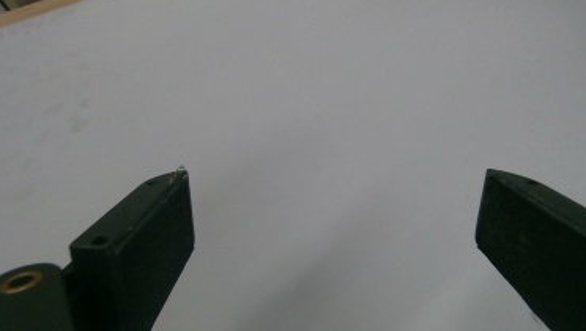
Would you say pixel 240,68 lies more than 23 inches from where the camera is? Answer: No.
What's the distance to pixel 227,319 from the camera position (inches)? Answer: 5.6
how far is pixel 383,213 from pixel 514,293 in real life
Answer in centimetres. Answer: 6.3
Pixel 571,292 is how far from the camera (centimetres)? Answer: 6.8
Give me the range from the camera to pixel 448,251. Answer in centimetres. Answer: 15.4
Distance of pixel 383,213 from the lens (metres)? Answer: 0.169
